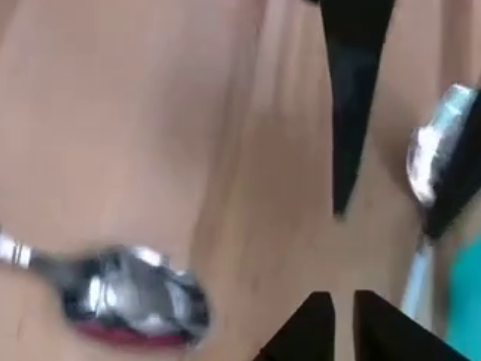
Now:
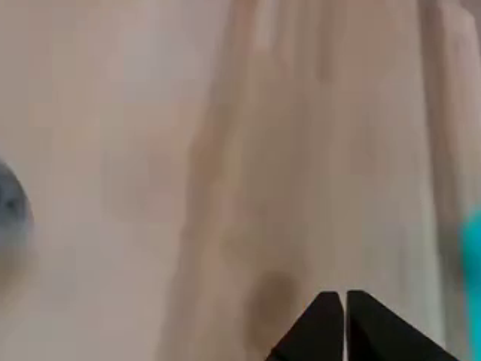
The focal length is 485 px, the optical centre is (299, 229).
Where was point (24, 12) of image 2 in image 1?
[37, 108]
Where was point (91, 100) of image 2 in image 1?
[100, 189]
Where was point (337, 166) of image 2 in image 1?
[332, 214]
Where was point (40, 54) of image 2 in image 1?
[54, 150]
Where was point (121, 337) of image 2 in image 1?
out of view
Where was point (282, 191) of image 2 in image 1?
[275, 251]
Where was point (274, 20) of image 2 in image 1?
[275, 55]
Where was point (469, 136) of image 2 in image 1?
hidden
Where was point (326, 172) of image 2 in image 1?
[321, 222]
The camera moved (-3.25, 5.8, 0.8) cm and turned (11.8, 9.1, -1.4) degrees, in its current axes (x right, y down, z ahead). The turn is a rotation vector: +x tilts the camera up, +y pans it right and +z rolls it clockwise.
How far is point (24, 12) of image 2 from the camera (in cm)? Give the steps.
In image 1: (37, 108)
Lens distortion: small
Without the rotation = (37, 108) rotated by (-11.8, -9.1, 1.4) degrees = (-60, 196)
Disparity in y = 196 - 12 = 184 px
Pixels from centre = 196 - 229 = -33 px
Depth = (focal length * move down - pixels from centre * move ahead) / disparity = (485 * 5.8 - (-33) * 0.8) / 184 = (2813 - (-26.4)) / 184 = 2839.4 / 184 = 15.4 cm
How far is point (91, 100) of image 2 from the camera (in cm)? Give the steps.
In image 1: (100, 189)
Lens distortion: small
Without the rotation = (100, 189) rotated by (-11.8, -9.1, 1.4) degrees = (2, 284)
Disparity in y = 284 - 100 = 184 px
Pixels from centre = 284 - 229 = 55 px
Depth = (focal length * move down - pixels from centre * move ahead) / disparity = (485 * 5.8 - 55 * 0.8) / 184 = (2813 - 44) / 184 = 2769 / 184 = 15.0 cm
